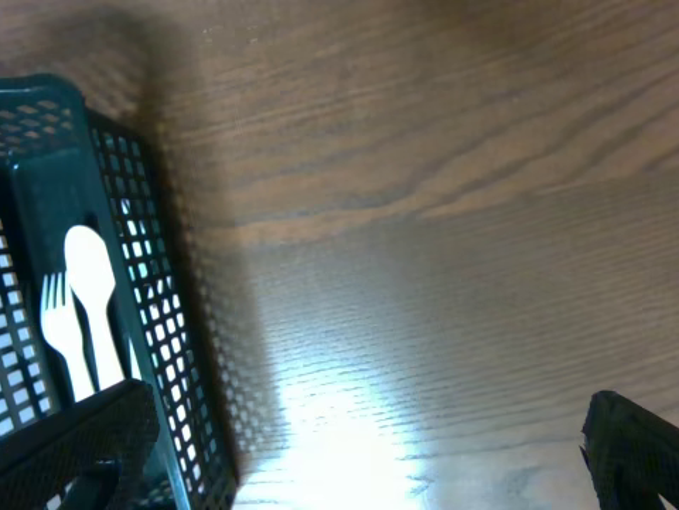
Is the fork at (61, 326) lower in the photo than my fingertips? No.
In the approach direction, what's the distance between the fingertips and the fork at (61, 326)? 18.7cm.
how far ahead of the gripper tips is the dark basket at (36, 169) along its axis Roughly 22.9cm.
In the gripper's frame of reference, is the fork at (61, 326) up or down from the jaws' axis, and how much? It's 10.2cm down.
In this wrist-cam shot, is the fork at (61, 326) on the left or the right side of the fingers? I'd say left.
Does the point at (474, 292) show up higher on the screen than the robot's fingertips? Yes.
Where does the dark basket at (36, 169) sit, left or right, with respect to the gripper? Going by the photo, left.
